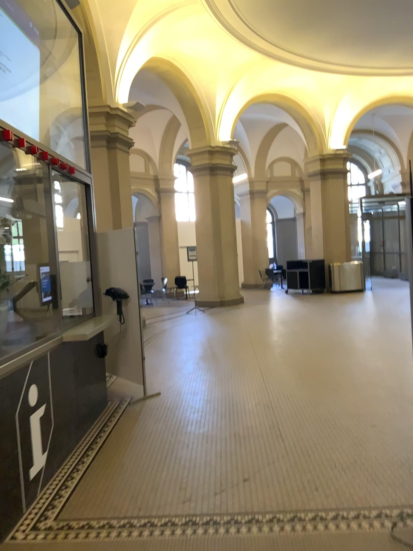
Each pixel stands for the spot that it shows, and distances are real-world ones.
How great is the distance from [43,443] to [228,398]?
2.18m

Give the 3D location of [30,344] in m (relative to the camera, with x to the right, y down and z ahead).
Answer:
(-1.19, 0.51, 3.13)

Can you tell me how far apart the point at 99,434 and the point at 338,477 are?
6.95 feet

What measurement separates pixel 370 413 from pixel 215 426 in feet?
4.75

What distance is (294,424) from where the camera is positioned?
163 inches

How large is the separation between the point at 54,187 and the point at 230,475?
2609 mm

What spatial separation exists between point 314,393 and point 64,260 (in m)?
2.91

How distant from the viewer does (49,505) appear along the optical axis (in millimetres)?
2967

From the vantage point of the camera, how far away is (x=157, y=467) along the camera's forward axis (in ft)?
11.4

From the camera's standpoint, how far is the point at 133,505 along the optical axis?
116 inches

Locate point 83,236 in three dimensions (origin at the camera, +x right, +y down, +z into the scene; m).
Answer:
(-1.30, -0.35, 4.93)

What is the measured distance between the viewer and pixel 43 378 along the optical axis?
327cm

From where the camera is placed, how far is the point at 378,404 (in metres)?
4.48

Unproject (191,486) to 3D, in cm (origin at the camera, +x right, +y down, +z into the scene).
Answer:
(-10, 149, 315)

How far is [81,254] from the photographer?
4.85m

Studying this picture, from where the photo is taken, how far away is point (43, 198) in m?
3.69

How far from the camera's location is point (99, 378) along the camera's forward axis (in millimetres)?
4770

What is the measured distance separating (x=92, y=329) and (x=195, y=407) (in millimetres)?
1383
